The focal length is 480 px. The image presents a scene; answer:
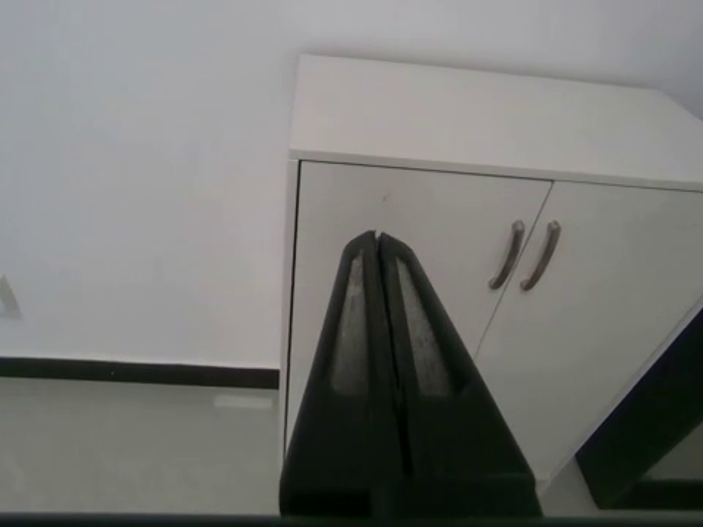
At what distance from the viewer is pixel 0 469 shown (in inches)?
31.20

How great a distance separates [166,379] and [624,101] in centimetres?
86.9

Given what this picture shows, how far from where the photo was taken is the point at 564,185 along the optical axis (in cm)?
40.9

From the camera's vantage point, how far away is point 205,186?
0.664m

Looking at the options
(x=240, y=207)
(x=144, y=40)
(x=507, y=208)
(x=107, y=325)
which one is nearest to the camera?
(x=507, y=208)

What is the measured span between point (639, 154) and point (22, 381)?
1057 mm

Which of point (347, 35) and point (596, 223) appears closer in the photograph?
point (596, 223)

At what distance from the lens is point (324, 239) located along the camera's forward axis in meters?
0.422

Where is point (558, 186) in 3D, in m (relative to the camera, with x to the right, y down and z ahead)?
(0.173, -0.064, 0.409)

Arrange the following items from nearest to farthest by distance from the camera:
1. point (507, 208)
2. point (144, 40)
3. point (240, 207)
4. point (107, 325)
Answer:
point (507, 208), point (144, 40), point (240, 207), point (107, 325)

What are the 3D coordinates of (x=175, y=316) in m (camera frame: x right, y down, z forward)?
(-0.309, 0.093, 0.825)

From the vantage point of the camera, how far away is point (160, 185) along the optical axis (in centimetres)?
65.9

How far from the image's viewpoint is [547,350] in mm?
554

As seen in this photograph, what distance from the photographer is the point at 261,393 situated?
94.5 cm

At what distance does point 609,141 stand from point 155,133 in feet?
1.705

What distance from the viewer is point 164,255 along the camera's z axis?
0.737 m

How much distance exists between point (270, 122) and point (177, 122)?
117mm

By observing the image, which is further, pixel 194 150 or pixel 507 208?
pixel 194 150

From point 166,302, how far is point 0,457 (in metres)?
0.399

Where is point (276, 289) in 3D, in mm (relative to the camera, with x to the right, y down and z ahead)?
(-127, 43, 793)

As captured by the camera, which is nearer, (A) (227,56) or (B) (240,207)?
(A) (227,56)

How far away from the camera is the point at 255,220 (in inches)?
27.67

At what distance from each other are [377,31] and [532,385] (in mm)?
462
